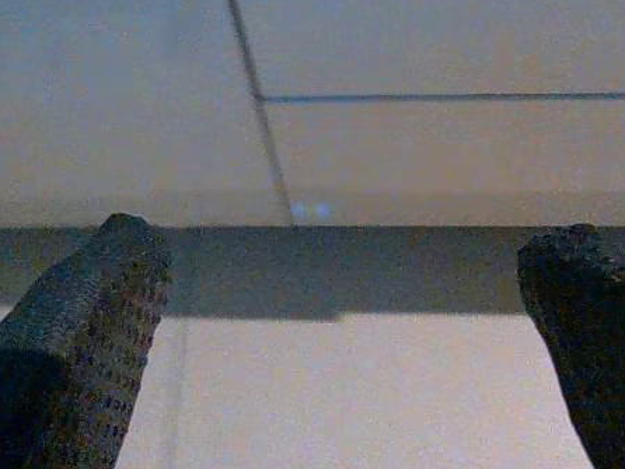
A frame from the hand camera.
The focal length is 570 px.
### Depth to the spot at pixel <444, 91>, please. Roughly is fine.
approximately 390 millimetres

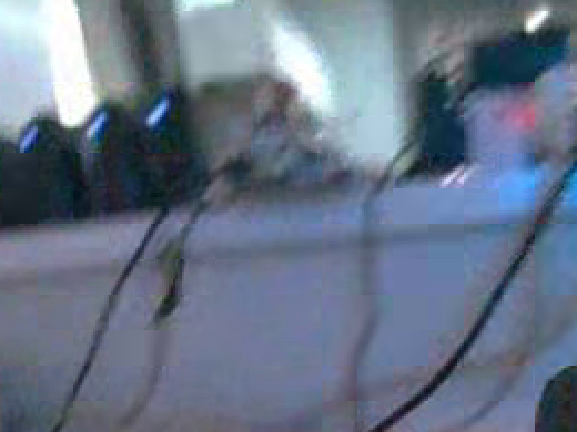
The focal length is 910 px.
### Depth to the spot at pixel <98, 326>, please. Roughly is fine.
approximately 706 millimetres

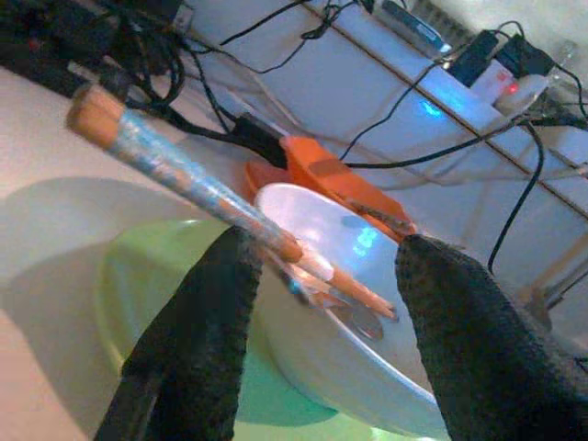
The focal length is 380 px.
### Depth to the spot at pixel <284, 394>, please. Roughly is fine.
approximately 168 millimetres

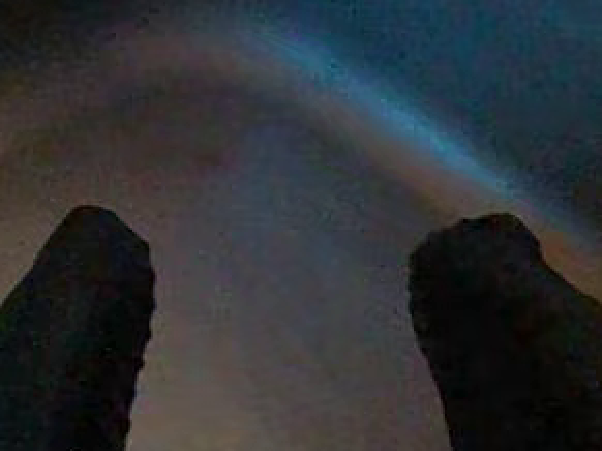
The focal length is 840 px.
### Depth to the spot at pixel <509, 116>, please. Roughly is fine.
approximately 345 millimetres

